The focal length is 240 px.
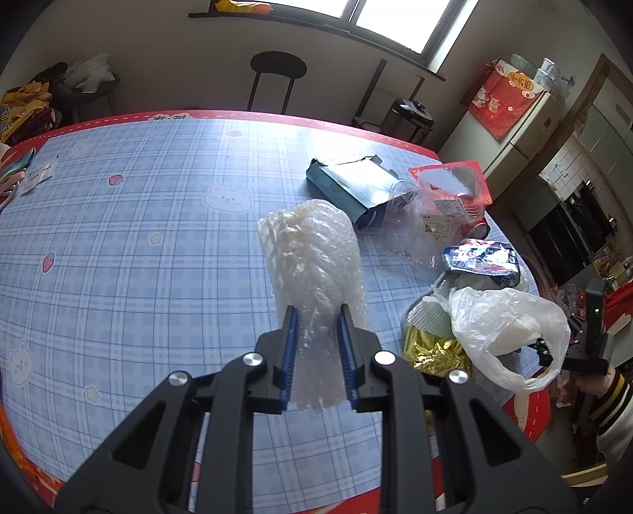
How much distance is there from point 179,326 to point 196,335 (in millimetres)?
19

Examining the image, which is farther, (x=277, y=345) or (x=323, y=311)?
(x=323, y=311)

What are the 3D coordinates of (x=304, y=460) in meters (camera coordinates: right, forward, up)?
(-0.011, 0.163, -0.189)

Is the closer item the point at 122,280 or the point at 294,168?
the point at 122,280

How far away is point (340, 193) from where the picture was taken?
12.75 inches

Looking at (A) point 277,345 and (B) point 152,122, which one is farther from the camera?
(B) point 152,122

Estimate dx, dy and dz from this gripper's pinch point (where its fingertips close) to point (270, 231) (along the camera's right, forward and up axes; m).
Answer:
(-0.026, 0.006, 0.048)

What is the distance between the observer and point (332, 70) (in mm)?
1044

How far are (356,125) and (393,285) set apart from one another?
1361mm

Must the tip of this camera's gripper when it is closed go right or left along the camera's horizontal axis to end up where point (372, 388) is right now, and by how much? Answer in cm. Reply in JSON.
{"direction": "right", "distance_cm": 1.9}

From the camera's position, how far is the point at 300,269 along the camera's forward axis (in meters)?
0.119

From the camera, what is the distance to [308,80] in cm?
106.3

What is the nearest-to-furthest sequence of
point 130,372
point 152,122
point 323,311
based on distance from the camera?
point 323,311, point 130,372, point 152,122

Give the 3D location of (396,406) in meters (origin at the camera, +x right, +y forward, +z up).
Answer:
(0.024, 0.059, -0.045)

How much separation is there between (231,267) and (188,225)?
7.8 centimetres

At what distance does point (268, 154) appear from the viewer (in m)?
0.375

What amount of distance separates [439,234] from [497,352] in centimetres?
22.9

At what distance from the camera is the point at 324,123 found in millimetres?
500

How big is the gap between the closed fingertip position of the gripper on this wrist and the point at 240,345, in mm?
118

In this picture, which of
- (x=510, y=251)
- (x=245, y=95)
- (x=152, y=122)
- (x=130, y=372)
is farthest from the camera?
(x=245, y=95)

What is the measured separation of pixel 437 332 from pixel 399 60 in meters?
1.505

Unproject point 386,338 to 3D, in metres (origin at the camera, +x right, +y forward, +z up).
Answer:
(0.080, 0.259, -0.097)

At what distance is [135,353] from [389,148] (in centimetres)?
60.9

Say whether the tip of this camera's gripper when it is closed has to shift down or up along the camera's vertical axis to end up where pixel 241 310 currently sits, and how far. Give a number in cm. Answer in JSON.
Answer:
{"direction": "down", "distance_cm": 2.2}

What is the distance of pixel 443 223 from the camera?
34.5 cm

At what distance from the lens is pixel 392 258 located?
12.95 inches

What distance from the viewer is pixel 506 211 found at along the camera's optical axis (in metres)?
2.518
